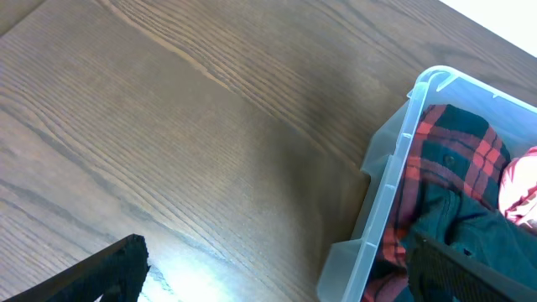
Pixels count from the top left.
Specify the displacement of the fingertips to the container near (445, 86), resolved along the gripper's left-right, up-down and forward-back axes.
=> To get to the container near (445, 86): 0.180 meters right, 0.010 meters up and 0.208 meters forward.
How far forward of the tool tip is the pink garment near (517, 200), along the tool axis?
=> About 0.150 meters, forward only.
From the tips of the fingers, how far forward along the approach axis is the dark teal garment near (472, 229)?
=> About 0.096 meters, forward only.
How far should you strafe to line up with the pink garment near (517, 200)?
=> That's 0.247 meters right.
How far across, left or right, is the dark teal garment near (472, 229) from the jaws?
=> 0.163 meters right or so.
